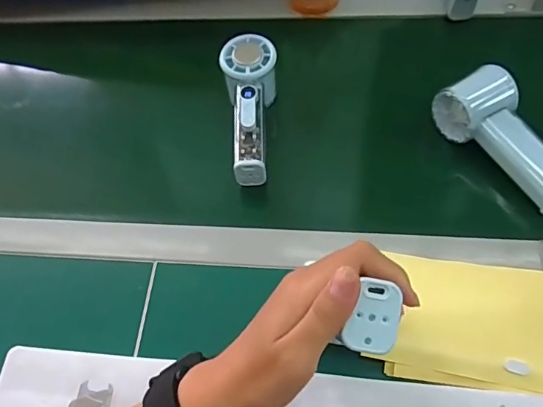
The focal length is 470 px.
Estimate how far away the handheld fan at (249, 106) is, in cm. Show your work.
Endpoints: (248, 34), (248, 187)
Actual span: about 16.0 cm
Span in the image = 187 - 34 = 153 px
Depth = focal length * actual span / span in the image = 470 * 16.0 / 153 = 49.2 cm
